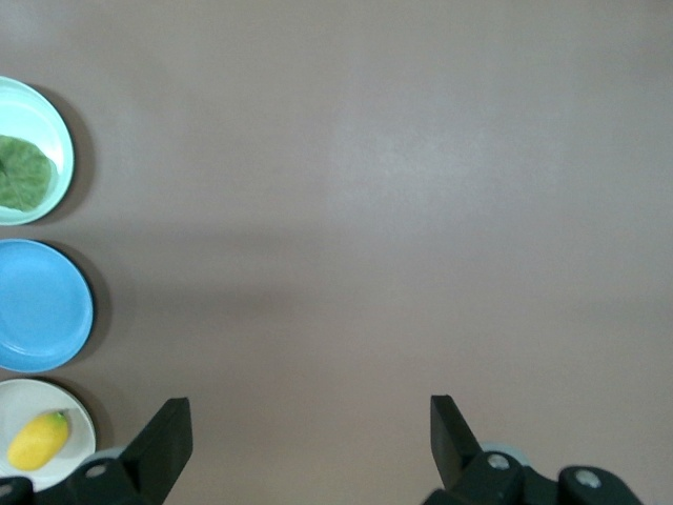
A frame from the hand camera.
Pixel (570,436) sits 64.4 centimeters from the camera.
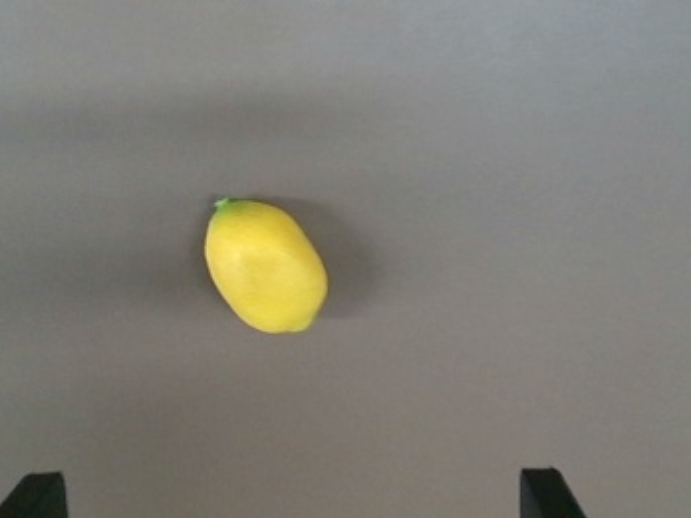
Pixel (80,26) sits 46.9 centimeters from the camera.
